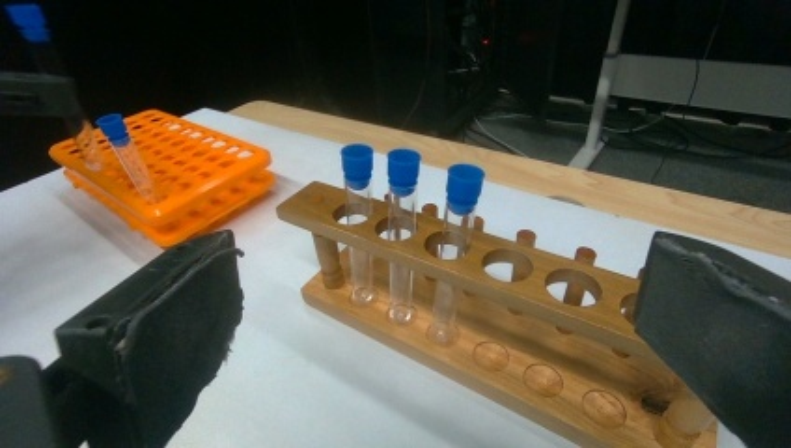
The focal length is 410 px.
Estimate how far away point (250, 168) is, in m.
0.370
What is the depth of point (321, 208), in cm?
23.5
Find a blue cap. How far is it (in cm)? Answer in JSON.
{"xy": [402, 157], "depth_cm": 19.4}
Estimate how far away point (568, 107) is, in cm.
207.2
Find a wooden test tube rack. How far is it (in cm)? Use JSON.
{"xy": [547, 353], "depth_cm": 22.7}
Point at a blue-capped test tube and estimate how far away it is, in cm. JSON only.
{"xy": [465, 174], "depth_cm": 17.6}
